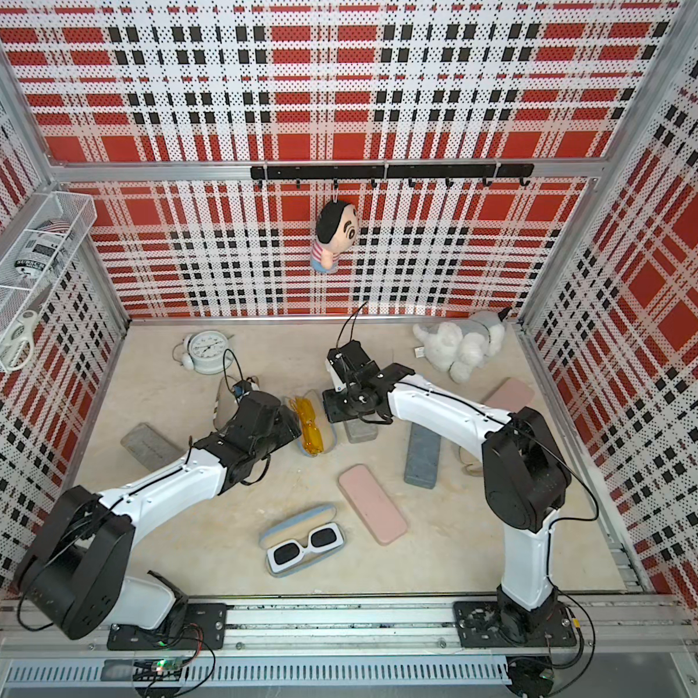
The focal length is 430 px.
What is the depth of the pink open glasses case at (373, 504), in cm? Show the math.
Real span ≈ 18.6 cm
Edges: (346, 465), (400, 543)
Span in the image = √((400 − 346)² + (543 − 465)²) = 95 px
Distance = focal length × real span ÷ span in the image = 430 × 18.6 ÷ 95 = 84.2 cm
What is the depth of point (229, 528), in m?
0.864
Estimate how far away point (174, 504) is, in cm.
52.8
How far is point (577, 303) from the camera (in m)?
1.054
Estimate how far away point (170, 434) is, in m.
0.996
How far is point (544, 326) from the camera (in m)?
1.202
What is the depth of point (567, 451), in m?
0.992
